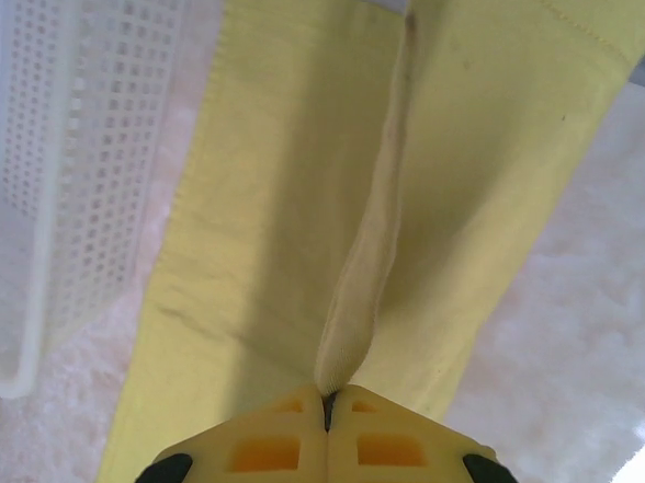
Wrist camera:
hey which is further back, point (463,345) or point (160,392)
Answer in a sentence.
Point (160,392) sits farther back.
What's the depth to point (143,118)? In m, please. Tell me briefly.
Maybe 0.284 m.
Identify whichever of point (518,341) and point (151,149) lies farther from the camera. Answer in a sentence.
Point (151,149) is more distant.
